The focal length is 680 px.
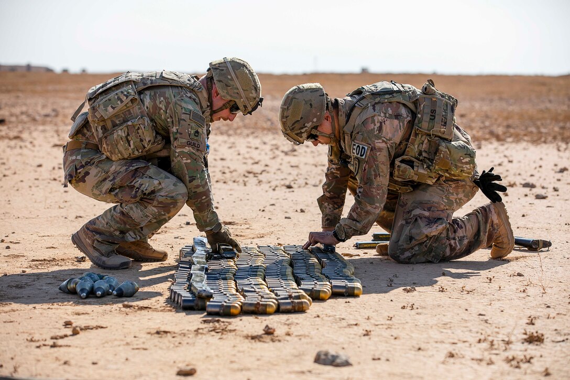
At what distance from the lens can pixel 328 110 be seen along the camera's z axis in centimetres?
697

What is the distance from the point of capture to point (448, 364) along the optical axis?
172 inches

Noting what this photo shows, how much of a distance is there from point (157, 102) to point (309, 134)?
1.58 metres

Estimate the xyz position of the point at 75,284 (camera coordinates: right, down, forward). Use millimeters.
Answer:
(-1853, 840, 5996)

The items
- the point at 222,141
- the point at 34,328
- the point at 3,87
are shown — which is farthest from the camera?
the point at 3,87

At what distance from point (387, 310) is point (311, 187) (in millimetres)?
6709

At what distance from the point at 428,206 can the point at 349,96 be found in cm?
143

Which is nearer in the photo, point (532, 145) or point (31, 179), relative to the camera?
point (31, 179)

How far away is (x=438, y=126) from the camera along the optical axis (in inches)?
276

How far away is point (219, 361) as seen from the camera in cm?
442

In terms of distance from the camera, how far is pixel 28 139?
60.1 feet

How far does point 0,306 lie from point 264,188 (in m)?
6.89

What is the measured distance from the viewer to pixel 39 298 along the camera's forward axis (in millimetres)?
5922

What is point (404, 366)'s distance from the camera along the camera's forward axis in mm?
4332

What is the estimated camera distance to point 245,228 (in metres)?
9.13

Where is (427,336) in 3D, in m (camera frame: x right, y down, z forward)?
(1.03, 1.06, 4.90)

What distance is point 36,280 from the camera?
21.4 feet

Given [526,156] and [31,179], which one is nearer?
[31,179]

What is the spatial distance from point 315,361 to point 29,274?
3.62 m

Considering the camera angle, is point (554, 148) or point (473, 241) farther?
point (554, 148)

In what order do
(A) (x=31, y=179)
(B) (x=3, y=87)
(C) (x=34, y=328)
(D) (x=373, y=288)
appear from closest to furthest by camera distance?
(C) (x=34, y=328), (D) (x=373, y=288), (A) (x=31, y=179), (B) (x=3, y=87)

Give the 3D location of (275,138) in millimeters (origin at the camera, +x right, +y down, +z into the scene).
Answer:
(-286, -1516, 20000)

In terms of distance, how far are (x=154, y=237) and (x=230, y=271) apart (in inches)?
106
